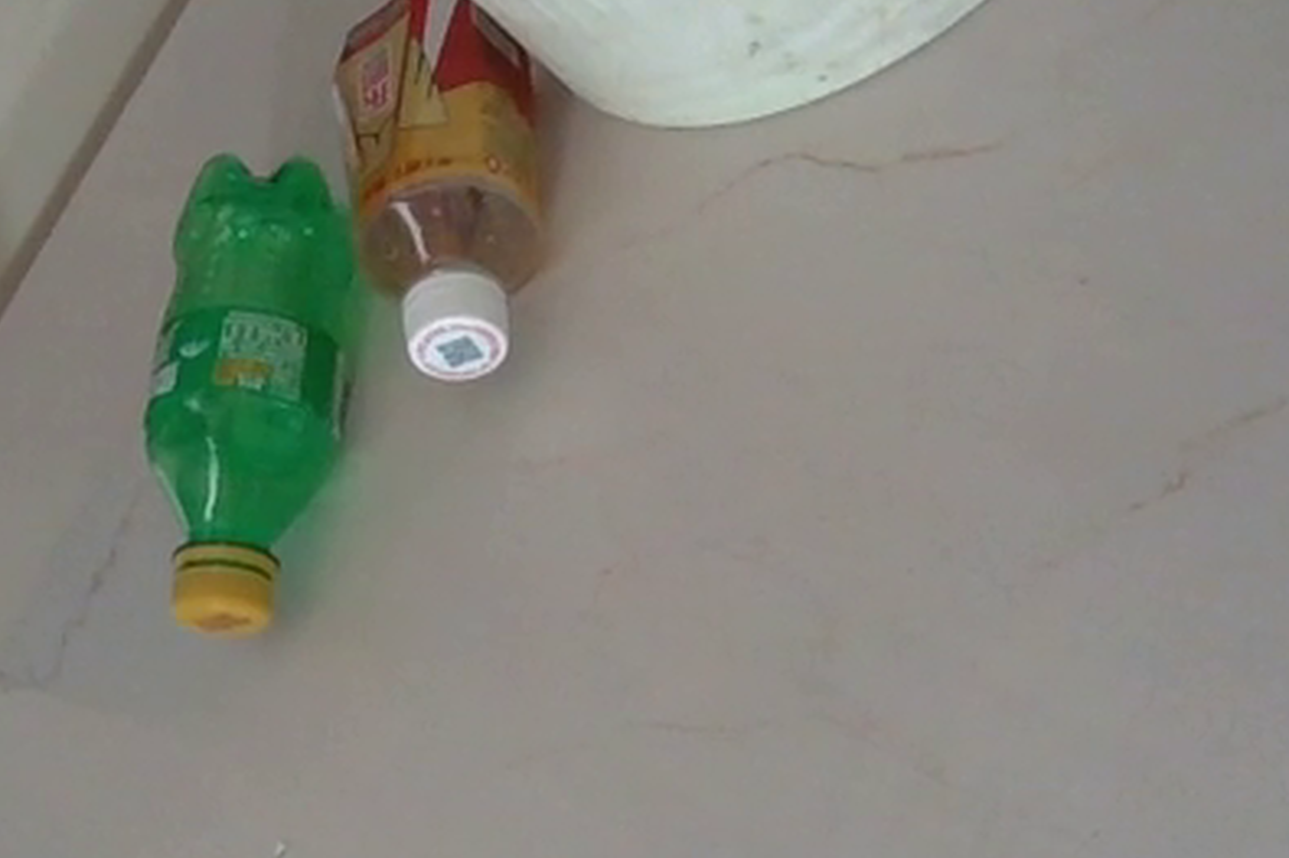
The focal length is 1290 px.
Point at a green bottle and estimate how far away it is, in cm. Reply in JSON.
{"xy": [246, 373], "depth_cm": 39.4}
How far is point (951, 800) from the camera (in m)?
0.269
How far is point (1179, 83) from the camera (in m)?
0.304
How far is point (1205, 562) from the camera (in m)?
0.258
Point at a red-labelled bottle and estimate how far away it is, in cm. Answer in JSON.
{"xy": [432, 164], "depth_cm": 37.4}
